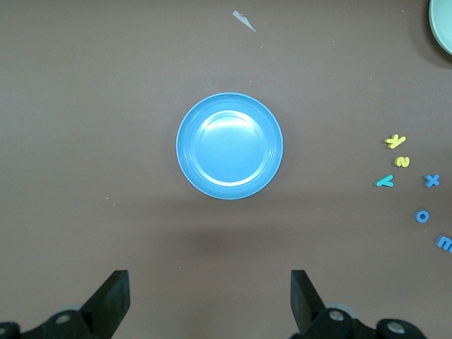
<question>Is the blue plate at (x=229, y=137) too wide to fit between the fingers when they open to 300 millimeters? Write 1 for yes and 0 for no.</question>
<answer>0</answer>
<question>To be placed on the blue plate at (x=229, y=137), does the small white scrap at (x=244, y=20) have to go down or up in the frame?</question>
<answer>down</answer>
